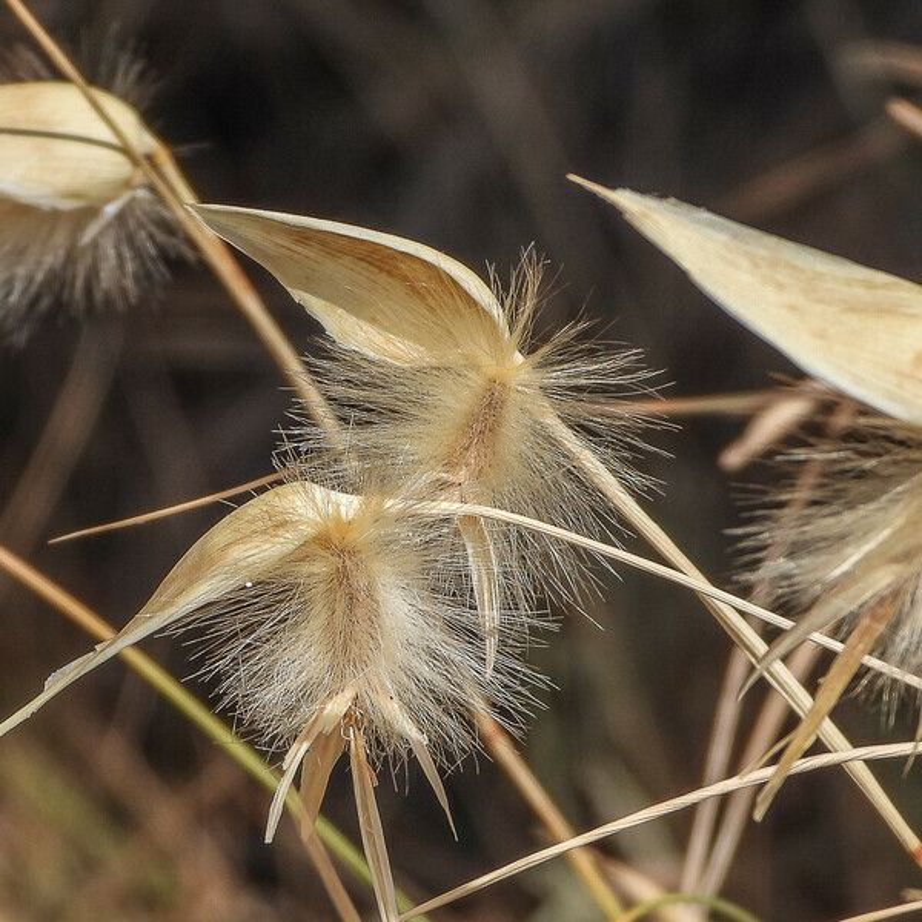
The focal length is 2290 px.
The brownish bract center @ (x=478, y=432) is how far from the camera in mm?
109
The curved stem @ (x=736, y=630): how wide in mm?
1
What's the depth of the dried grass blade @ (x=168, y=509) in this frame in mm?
109
